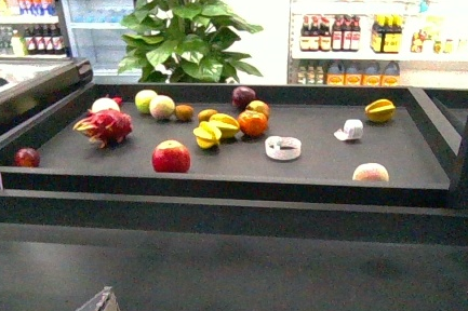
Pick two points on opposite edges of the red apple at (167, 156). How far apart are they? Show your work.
Actual size ~ 8.9 cm
Edge pixels: (152, 156), (189, 156)
Size in pixels = 189 - 152 = 37 px
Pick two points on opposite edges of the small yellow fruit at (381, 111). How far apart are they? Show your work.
Actual size ~ 9.1 cm
Edge pixels: (365, 111), (395, 111)
Size in pixels = 395 - 365 = 30 px
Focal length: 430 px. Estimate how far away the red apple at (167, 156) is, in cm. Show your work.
Distance from the camera = focal length * actual size / size in pixels = 430 * 8.9 / 37 = 103.4 cm
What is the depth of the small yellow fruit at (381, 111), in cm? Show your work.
Distance from the camera = focal length * actual size / size in pixels = 430 * 9.1 / 30 = 130.4 cm
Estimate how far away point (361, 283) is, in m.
0.726
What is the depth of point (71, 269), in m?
0.756
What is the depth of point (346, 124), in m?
1.228
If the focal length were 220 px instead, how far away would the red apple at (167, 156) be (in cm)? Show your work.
Distance from the camera = focal length * actual size / size in pixels = 220 * 8.9 / 37 = 52.9 cm
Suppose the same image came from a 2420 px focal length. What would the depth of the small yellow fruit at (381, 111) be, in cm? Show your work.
Distance from the camera = focal length * actual size / size in pixels = 2420 * 9.1 / 30 = 734.1 cm
